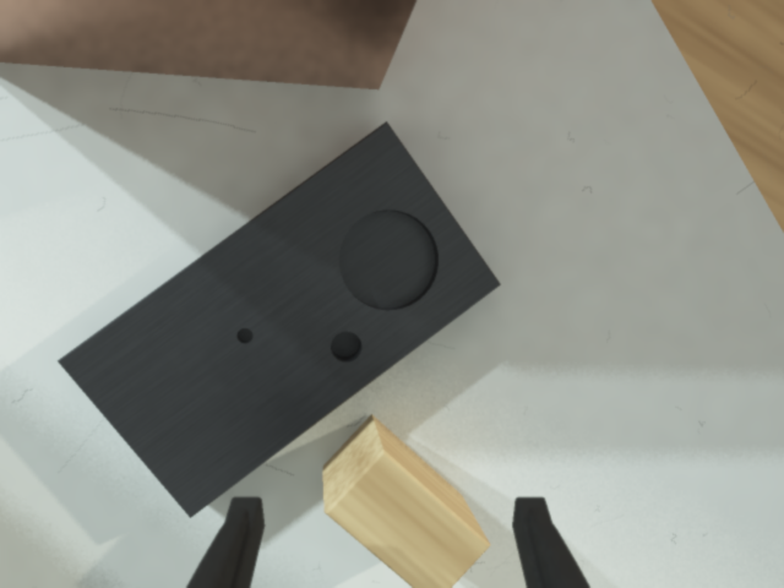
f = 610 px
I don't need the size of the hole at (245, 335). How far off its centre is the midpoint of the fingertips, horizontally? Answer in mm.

50 millimeters.

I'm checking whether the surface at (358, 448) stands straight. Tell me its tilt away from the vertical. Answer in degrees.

0°.

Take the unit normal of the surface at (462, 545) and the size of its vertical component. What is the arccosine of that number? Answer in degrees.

0°.

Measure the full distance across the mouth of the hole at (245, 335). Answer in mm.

4 millimeters.

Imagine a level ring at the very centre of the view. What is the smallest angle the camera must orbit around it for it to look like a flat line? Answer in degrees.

81°.

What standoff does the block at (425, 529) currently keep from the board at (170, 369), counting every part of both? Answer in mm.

11 millimeters.

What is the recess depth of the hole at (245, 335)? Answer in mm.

4 millimeters.

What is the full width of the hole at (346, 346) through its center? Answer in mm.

9 millimeters.

